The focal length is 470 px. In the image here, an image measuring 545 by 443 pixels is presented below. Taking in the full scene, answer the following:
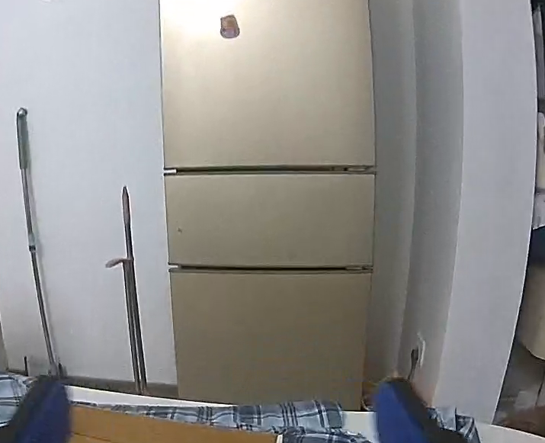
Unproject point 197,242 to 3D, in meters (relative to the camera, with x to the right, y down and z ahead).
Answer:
(-0.188, 0.053, 1.175)

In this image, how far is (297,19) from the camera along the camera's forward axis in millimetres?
1063

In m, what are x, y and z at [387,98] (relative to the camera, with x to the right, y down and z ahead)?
(0.413, -0.436, 1.597)

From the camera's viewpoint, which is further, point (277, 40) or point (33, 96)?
point (33, 96)

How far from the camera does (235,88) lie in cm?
110.0

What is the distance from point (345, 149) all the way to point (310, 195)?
141 millimetres

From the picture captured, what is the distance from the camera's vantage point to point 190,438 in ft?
1.36

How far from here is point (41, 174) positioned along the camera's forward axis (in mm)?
1665

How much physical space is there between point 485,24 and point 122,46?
1219mm

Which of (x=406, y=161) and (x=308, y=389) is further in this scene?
(x=406, y=161)

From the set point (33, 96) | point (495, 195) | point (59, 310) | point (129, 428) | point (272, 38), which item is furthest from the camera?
point (59, 310)

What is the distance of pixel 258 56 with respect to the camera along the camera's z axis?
1084mm

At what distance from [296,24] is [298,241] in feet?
1.75

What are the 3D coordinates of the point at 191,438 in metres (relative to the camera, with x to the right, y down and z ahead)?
(-0.075, 0.209, 0.415)

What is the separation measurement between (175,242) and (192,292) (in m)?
0.14

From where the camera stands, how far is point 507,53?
1128mm

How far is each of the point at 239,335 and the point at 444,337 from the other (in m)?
0.60

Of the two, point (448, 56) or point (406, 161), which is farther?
point (406, 161)

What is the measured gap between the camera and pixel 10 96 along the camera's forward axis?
63.44 inches

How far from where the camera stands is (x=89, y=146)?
164.0 cm

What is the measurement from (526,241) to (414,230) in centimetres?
48.3

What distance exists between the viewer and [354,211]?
114.3 centimetres

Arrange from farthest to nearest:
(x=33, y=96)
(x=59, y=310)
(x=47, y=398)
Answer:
(x=59, y=310)
(x=33, y=96)
(x=47, y=398)
